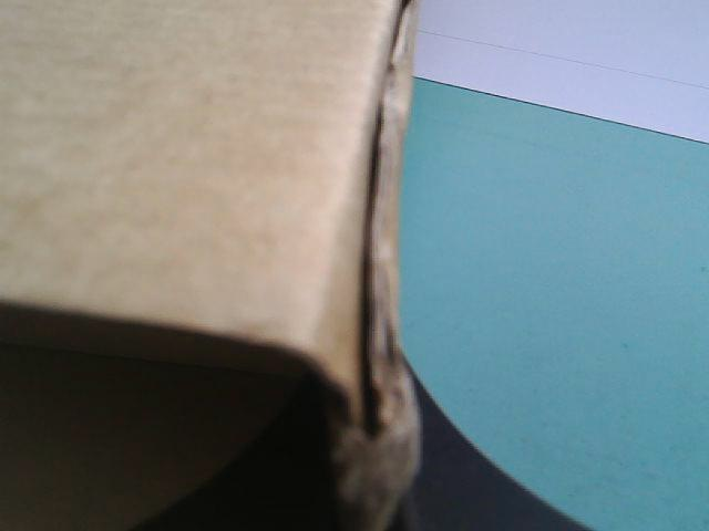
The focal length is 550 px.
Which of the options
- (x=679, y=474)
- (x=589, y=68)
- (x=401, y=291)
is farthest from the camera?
(x=589, y=68)

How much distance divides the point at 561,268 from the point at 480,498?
28.7 cm

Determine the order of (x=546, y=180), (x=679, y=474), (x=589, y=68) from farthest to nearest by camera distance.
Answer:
(x=589, y=68)
(x=546, y=180)
(x=679, y=474)

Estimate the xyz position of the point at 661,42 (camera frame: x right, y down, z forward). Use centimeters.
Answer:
(30.0, -19.2, 53.7)

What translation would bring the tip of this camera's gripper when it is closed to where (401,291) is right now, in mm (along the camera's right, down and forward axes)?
(26, -3, 190)

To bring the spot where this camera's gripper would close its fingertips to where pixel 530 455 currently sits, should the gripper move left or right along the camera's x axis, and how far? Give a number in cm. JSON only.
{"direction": "right", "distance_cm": 8.0}

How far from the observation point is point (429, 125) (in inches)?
16.62

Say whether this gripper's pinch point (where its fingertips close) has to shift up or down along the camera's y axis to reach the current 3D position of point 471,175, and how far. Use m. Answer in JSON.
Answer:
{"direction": "up", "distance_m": 0.077}

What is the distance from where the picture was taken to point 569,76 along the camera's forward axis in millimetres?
486

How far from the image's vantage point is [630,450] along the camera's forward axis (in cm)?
26.0

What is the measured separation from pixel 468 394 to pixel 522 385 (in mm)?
29

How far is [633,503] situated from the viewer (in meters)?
0.244

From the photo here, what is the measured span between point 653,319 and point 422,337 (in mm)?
133

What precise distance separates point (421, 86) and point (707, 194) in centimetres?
22.5

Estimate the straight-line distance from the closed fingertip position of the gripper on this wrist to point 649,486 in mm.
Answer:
200

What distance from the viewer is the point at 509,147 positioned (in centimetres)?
40.7

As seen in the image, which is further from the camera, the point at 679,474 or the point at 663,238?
the point at 663,238

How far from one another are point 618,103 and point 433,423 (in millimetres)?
453

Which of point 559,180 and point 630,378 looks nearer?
point 630,378

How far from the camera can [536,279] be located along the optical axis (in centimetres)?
32.4

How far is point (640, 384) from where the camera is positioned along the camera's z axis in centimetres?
28.3

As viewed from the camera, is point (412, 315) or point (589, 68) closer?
point (412, 315)

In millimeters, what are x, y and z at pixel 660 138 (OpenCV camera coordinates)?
(238, -78, 428)

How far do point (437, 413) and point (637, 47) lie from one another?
0.554 meters

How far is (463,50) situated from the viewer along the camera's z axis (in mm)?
506

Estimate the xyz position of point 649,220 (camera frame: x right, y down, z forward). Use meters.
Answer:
(0.195, -0.013, 0.364)

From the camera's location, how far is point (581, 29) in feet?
1.791
